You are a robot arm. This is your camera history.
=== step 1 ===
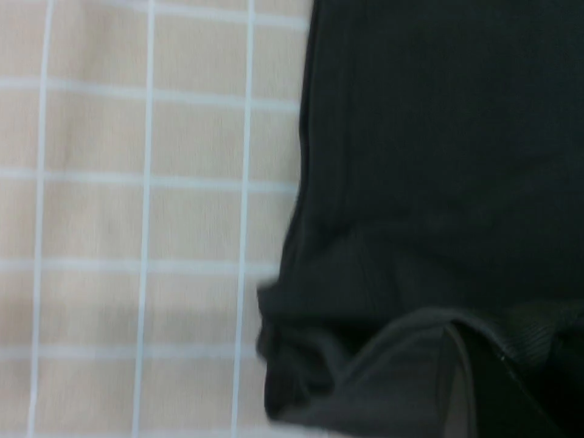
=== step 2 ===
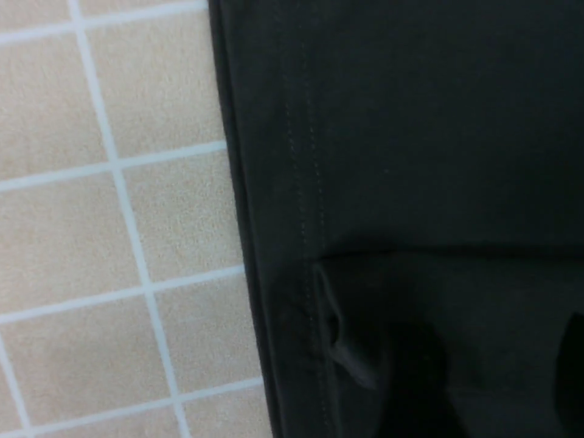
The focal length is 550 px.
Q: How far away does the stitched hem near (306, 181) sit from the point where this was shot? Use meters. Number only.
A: 0.161
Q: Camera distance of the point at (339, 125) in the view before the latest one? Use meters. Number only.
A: 0.279
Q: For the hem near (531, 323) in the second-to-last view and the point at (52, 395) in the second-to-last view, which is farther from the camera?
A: point at (52, 395) in the second-to-last view
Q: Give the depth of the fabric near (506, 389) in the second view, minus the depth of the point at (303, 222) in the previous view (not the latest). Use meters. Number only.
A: -0.108
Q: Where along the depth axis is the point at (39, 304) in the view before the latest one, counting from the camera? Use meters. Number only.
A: 0.256
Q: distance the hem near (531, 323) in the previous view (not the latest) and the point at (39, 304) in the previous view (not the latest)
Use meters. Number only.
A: 0.222
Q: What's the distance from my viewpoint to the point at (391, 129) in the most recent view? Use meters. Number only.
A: 0.160
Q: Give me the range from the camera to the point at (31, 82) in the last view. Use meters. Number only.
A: 0.150
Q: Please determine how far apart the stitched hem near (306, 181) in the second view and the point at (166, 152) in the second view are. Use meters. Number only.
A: 0.042
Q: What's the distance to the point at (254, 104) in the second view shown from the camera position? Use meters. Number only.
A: 0.155
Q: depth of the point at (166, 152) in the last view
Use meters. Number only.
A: 0.159
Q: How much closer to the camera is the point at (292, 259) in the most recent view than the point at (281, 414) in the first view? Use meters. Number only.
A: 0.107
